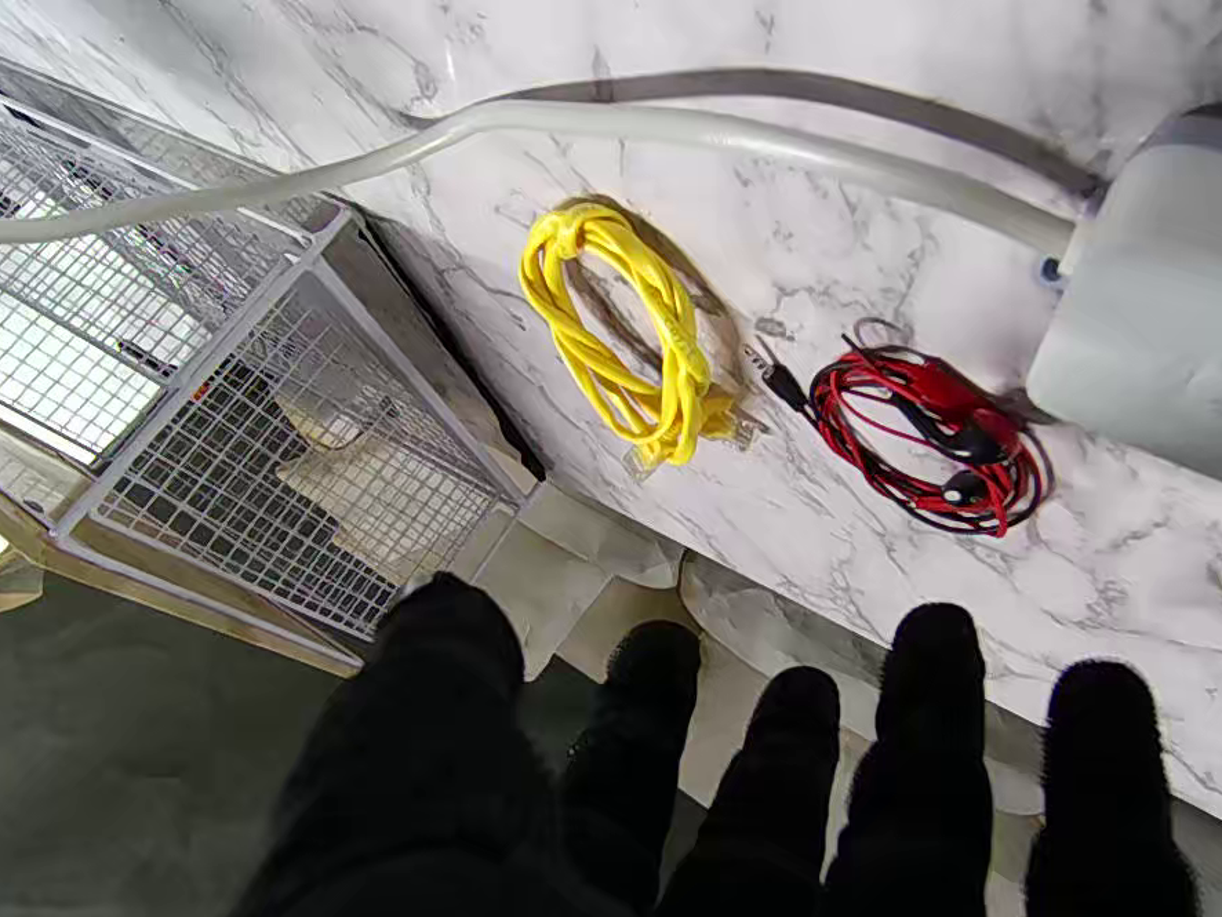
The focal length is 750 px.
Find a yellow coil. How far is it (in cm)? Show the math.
Position in the image: (661, 415)
Opposite edges: (558, 210), (694, 448)
Size in the image = sqrt((694 - 558)^2 + (448 - 210)^2) = 274 px
Physical size ≈ 8.8 cm
Distance from the camera = focal length * physical size / size in the image = 750 * 8.8 / 274 = 24.1 cm
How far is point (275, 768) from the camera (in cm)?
78.8
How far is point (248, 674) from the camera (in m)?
0.847
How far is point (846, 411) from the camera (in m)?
0.245
